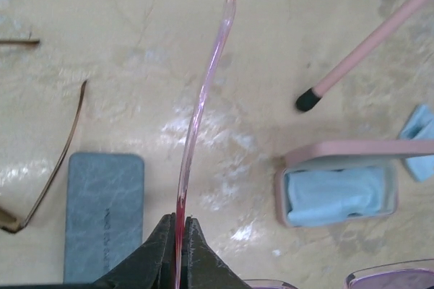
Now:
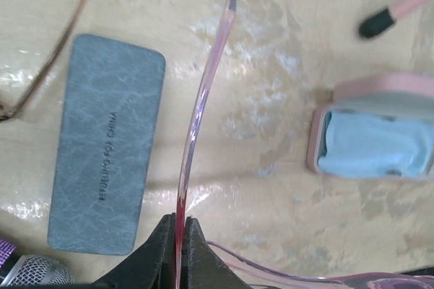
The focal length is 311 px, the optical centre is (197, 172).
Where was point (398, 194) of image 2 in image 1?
[367, 231]
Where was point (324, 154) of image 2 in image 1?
[291, 210]
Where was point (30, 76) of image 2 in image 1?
[37, 192]
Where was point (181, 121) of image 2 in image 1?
[165, 204]
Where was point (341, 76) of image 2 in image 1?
[290, 143]
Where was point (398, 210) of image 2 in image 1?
[370, 246]
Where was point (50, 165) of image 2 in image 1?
[58, 260]
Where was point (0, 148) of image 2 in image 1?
[14, 253]
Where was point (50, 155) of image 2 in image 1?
[58, 252]
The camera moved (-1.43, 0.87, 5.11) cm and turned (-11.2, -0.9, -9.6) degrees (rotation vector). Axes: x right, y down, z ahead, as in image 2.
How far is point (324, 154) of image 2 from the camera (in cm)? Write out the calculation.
Match in image 1: (291, 210)
Lens distortion: small
Without the rotation = (291, 210) rotated by (11.2, 0.9, 9.6) degrees = (293, 165)
Parallax in x = 293 - 324 = -31 px
Pixels from centre = 293 - 197 = 96 px
Depth = (focal length * move right - pixels from centre * move ahead) / parallax = (311 * (-1.43) - 96 * 5.11) / (-31) = (-444.73 - 490.56) / (-31) = -935.29 / (-31) = 30.2 cm
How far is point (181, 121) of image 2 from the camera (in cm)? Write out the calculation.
Match in image 1: (165, 204)
Lens distortion: small
Without the rotation = (165, 204) rotated by (11.2, 0.9, 9.6) degrees = (170, 138)
Parallax in y = 138 - 121 = 17 px
Pixels from centre = 138 - 172 = -34 px
Depth = (focal length * move down - pixels from centre * move ahead) / parallax = (311 * 0.87 - (-34) * 5.11) / 17 = (270.57 - (-173.74)) / 17 = 444.31 / 17 = 26.1 cm
